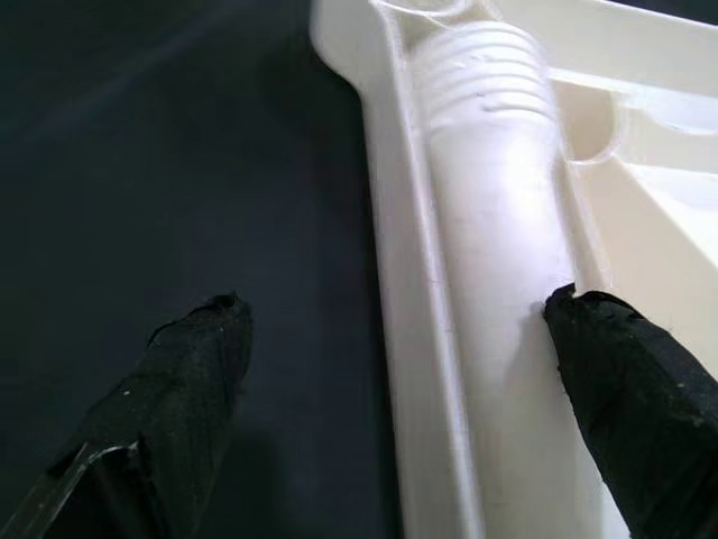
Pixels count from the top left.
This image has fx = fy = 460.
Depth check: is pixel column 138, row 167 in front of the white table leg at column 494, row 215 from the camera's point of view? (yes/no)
no
